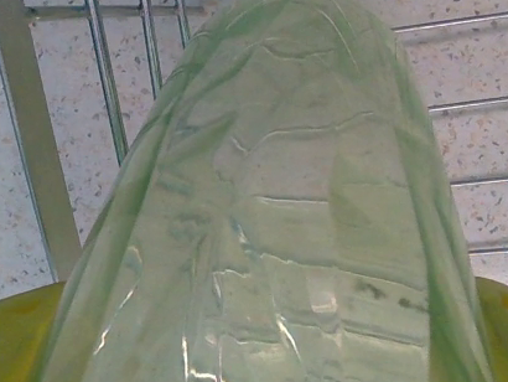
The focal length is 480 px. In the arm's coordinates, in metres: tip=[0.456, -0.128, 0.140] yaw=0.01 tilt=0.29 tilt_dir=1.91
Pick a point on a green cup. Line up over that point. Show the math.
Green cup: pixel (278, 235)
Going straight down, the gripper lands at: (287, 156)
Error right in the picture ~ 0.004 m
Error up in the picture ~ 0.024 m, after correcting for the viewing angle (in raw pixels, the point is below the landing spot)
Picture right, in the arm's axes = (cos(yaw), sin(yaw)) = (cos(0.01), sin(0.01)) = (1.000, 0.010)
Picture up, in the arm's axes = (-sin(yaw), cos(yaw)) = (-0.010, 1.000)
Move = error right * picture right + error up * picture up = 0.004 * (1.000, 0.010) + 0.024 * (-0.010, 1.000) = (0.004, 0.024) m
New position = tip + move = (0.456, -0.128) + (0.004, 0.024) = (0.460, -0.104) m
Length of the move = sqrt(0.004**2 + 0.024**2) = 0.024 m
Lined up before moving (within 0.02 m)? 0.024 >= 0.02, so no
